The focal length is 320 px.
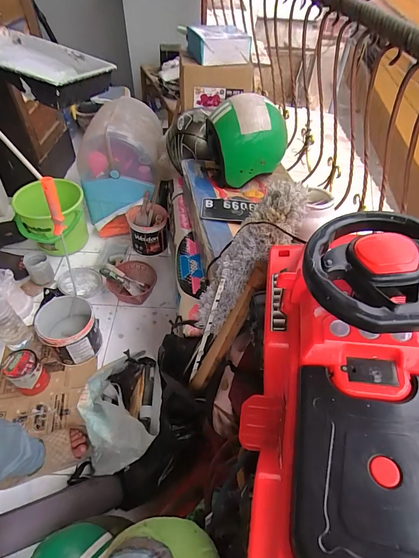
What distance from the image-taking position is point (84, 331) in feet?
3.346

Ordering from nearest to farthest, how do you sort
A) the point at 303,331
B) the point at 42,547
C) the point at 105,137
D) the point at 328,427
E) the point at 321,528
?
1. the point at 321,528
2. the point at 328,427
3. the point at 303,331
4. the point at 42,547
5. the point at 105,137

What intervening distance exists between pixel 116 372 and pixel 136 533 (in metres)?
0.494

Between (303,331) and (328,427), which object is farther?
(303,331)

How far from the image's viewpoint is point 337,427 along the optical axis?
381 mm

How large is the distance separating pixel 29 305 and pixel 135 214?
0.607 m

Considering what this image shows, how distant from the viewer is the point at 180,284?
3.297 ft

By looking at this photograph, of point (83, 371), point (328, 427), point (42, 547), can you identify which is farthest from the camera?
point (83, 371)

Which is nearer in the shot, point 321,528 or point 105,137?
point 321,528

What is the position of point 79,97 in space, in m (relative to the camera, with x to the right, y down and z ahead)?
(-0.414, -0.576, 1.002)

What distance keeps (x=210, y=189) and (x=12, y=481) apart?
105.7cm

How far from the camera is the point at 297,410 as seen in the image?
0.426 m

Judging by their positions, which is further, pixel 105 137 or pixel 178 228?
pixel 105 137

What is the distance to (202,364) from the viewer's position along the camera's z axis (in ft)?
2.680

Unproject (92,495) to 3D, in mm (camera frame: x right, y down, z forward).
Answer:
(-308, 573, 834)

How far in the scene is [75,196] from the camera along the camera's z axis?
143.2cm

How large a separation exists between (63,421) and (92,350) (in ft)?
0.783

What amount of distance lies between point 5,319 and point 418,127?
133.6 cm

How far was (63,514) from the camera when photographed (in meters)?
0.817

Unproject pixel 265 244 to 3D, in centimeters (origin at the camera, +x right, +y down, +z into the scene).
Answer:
(12.4, -7.7, 70.1)

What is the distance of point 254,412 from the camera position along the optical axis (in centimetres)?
56.7

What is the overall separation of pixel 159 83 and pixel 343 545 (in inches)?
92.14

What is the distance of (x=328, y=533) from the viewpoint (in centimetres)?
31.6
